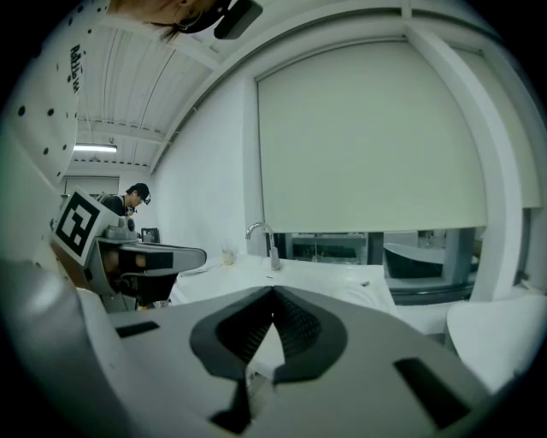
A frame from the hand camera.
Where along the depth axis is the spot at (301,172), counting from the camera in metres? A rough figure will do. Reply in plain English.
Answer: I'd say 0.80 m.
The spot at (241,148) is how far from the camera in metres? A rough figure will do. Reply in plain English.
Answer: Looks like 0.84 m.
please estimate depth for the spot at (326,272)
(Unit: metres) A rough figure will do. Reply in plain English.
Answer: The depth is 0.55 m.
